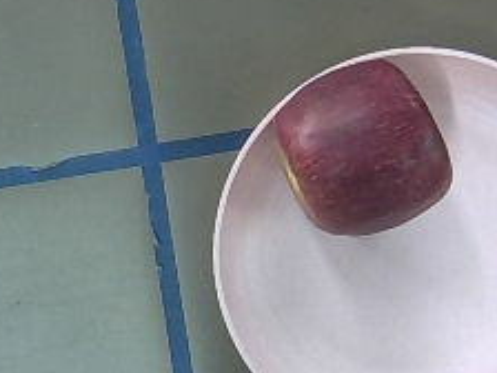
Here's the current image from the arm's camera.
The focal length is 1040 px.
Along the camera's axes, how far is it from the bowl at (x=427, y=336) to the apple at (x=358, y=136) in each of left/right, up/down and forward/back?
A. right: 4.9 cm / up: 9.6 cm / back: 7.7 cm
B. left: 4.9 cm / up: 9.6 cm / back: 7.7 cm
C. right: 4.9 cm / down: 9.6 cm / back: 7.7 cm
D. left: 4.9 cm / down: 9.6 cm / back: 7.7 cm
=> B. left: 4.9 cm / up: 9.6 cm / back: 7.7 cm
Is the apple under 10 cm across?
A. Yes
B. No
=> A. Yes
